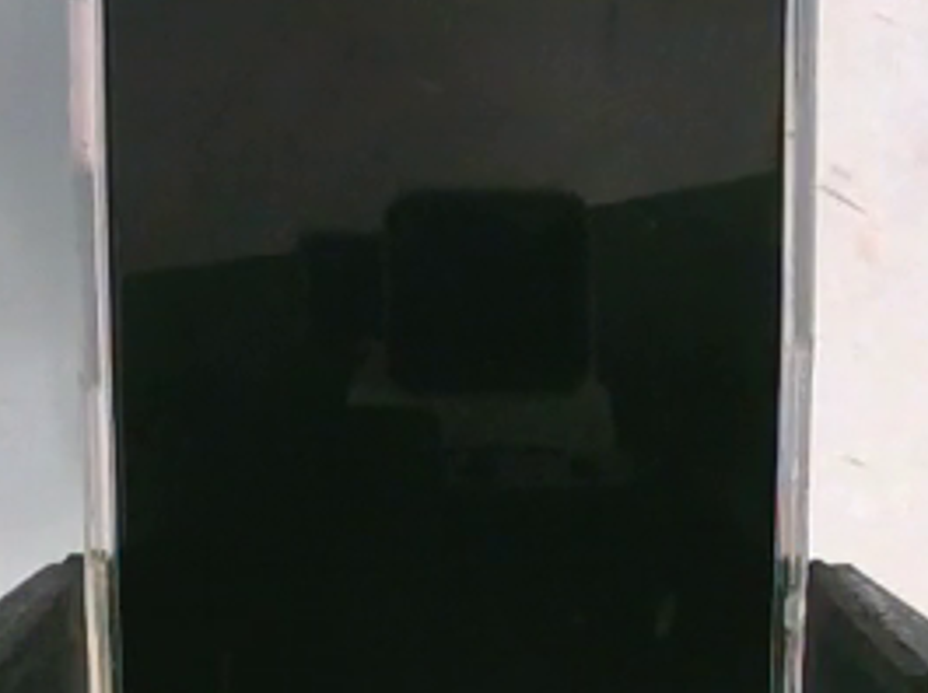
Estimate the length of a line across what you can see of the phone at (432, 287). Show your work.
Real size ~ 7.3 cm
Edge pixels: (93, 284), (811, 292)
Size in pixels = sqrt((811 - 93)**2 + (292 - 284)**2) = 718 px
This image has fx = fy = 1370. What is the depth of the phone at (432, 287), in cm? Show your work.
Distance from the camera = focal length * real size / size in pixels = 1370 * 7.3 / 718 = 13.9 cm
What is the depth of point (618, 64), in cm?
13.5
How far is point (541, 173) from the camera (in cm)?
13.6
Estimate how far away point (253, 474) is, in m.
0.139
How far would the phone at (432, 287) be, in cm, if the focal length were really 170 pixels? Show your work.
Distance from the camera = focal length * real size / size in pixels = 170 * 7.3 / 718 = 1.7 cm
